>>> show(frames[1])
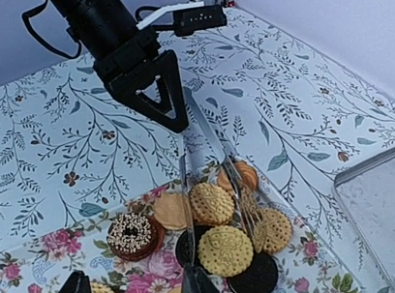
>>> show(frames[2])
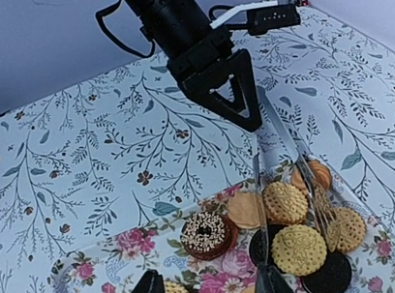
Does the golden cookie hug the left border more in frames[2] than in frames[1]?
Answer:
no
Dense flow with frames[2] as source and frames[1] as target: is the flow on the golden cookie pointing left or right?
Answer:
left
